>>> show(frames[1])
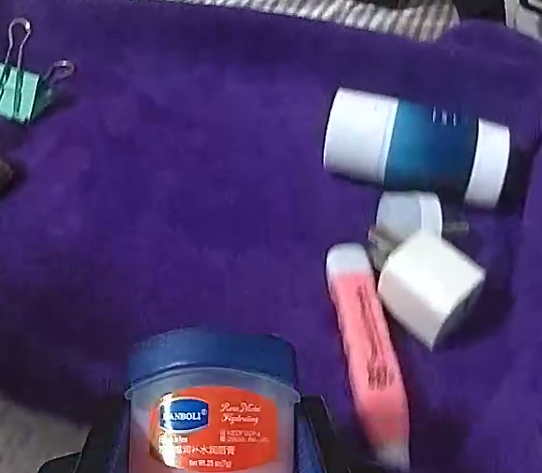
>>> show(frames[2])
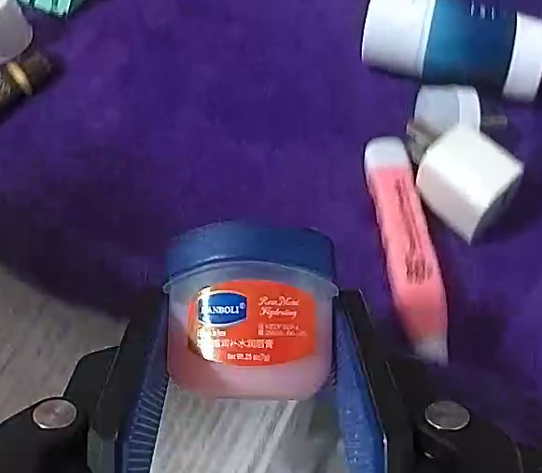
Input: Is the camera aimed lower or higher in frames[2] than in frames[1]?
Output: lower
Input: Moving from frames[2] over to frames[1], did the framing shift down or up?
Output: up
